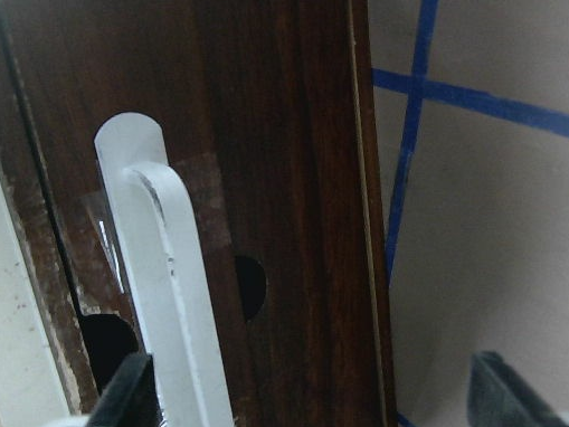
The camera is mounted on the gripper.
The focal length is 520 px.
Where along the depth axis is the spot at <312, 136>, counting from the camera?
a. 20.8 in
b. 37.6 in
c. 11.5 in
c
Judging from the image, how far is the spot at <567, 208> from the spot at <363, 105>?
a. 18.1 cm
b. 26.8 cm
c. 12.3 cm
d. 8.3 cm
c
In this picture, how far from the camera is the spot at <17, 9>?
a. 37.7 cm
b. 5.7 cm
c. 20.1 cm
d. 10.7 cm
c
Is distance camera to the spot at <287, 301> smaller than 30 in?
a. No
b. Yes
b
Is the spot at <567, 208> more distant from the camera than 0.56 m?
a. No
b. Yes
a
